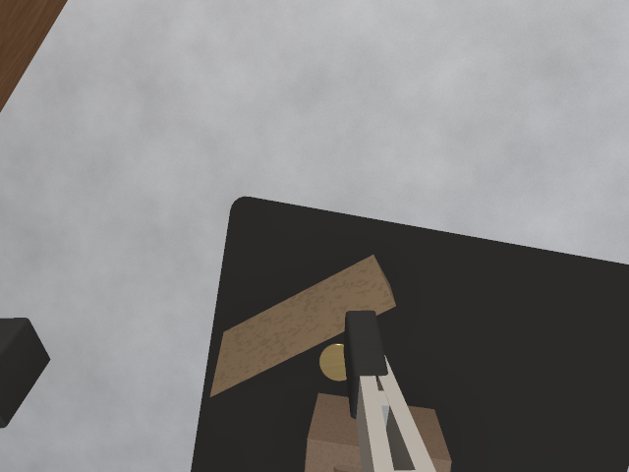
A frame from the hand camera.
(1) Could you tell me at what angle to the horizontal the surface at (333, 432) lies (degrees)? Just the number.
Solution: 90
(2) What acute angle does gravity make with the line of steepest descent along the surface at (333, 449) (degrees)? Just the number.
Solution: 89
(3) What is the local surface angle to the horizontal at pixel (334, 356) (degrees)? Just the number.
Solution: 0
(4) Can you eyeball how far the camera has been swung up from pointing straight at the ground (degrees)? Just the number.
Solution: 9
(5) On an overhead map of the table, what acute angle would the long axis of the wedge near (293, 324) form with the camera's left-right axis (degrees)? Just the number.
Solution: 29
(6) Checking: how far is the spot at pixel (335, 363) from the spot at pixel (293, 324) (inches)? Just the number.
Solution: 1.9
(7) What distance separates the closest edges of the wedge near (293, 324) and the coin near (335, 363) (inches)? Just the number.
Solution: 0.7
